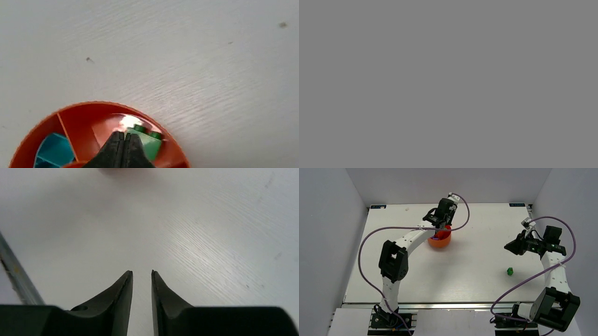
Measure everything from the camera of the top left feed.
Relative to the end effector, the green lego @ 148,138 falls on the right.
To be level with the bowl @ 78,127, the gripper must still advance 54 millimetres.
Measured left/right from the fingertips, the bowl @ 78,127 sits 41 millimetres left.
